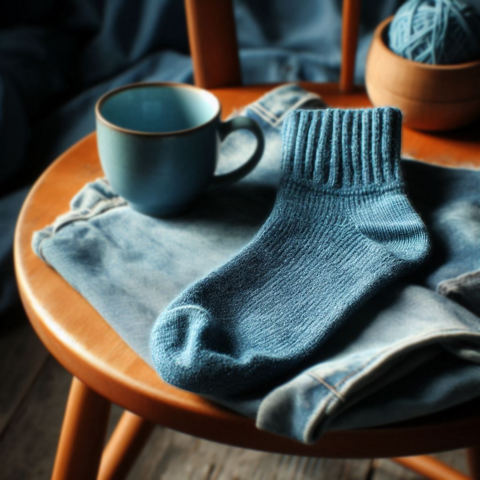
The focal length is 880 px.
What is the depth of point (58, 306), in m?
0.62
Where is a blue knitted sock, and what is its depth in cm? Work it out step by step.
Location: (300, 257)
Edge pixels: (192, 388), (401, 117)
Size in the image = √((401 - 192)² + (388 - 117)²) = 342 px
True size ≈ 22.8 cm
Depth = focal length · true size / size in the image = 880 · 22.8 / 342 = 58.7 cm
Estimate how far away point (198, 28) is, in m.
0.79
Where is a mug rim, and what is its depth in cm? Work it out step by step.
Location: (148, 85)
Edge pixels: (95, 107), (221, 108)
Size in the image = √((221 - 95)² + (108 - 107)²) = 126 px
True size ≈ 9.4 cm
Depth = focal length · true size / size in the image = 880 · 9.4 / 126 = 65.7 cm
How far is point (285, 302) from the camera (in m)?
0.56
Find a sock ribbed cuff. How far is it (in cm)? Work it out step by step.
Location: (343, 147)
Edge pixels: (283, 146), (400, 148)
Size in the image = √((400 - 283)² + (148 - 146)²) = 117 px
True size ≈ 8.4 cm
Depth = focal length · true size / size in the image = 880 · 8.4 / 117 = 63.2 cm
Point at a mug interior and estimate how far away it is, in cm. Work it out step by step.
Location: (160, 108)
Edge pixels: (99, 110), (218, 107)
Size in the image = √((218 - 99)² + (110 - 107)²) = 119 px
True size ≈ 9.4 cm
Depth = focal length · true size / size in the image = 880 · 9.4 / 119 = 69.5 cm
